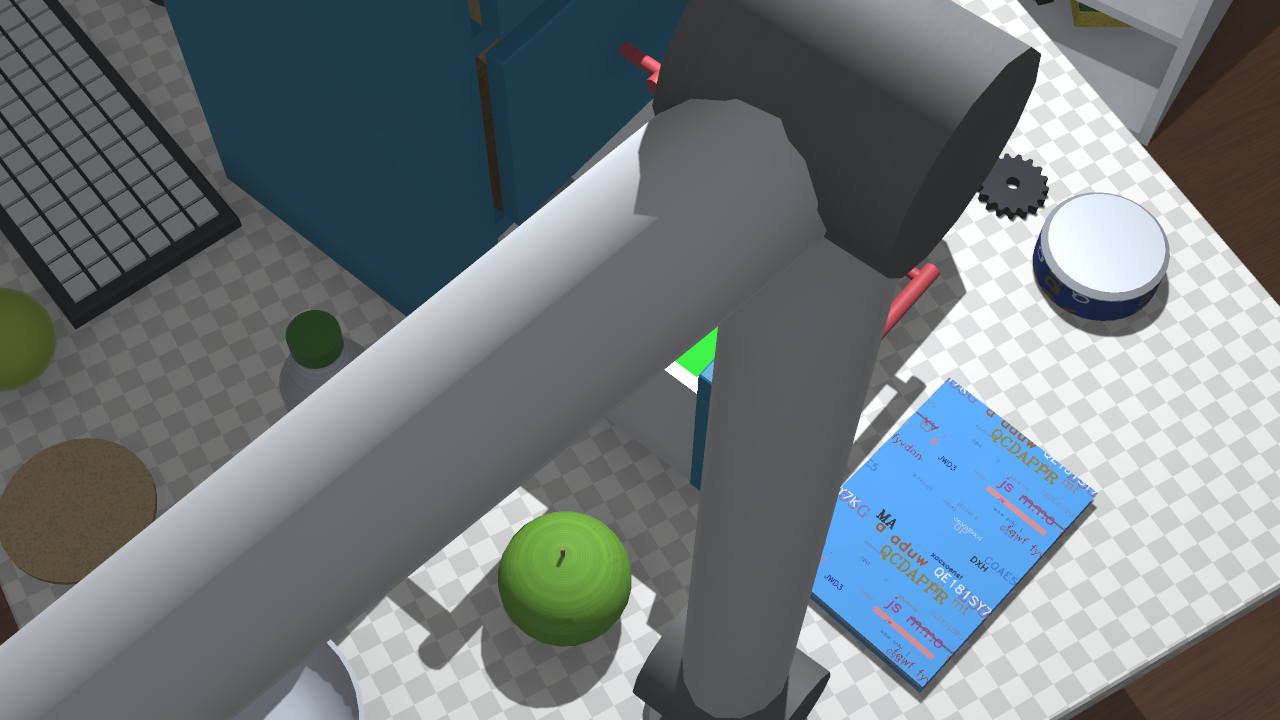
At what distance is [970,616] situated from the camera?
1034 mm

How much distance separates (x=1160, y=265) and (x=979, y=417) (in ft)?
0.53

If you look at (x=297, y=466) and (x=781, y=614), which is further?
(x=781, y=614)

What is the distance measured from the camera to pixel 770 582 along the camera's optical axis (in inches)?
28.15

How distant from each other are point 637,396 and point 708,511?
0.34 metres

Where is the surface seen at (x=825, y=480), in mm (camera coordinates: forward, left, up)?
(639, -69, -45)

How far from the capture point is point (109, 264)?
1.14 m

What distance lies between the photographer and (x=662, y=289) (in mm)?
448

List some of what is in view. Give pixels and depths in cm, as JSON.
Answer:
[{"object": "gear", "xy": [1019, 196], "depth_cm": 118.2}, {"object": "can", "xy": [1100, 256], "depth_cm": 112.9}]

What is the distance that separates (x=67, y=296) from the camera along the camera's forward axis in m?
1.13

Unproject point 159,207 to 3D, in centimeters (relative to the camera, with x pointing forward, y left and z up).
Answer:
(116.4, 32.6, 10.3)

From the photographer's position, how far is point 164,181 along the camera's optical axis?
1.17m

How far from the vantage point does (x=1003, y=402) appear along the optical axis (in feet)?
3.66

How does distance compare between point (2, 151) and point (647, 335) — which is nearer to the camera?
point (647, 335)

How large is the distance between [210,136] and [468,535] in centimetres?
36.1

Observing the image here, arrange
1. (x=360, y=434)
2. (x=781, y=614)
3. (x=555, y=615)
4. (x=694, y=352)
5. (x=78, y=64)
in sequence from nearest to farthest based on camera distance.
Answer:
1. (x=360, y=434)
2. (x=781, y=614)
3. (x=555, y=615)
4. (x=694, y=352)
5. (x=78, y=64)

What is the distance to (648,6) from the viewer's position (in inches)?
36.57

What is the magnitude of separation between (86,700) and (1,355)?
679mm
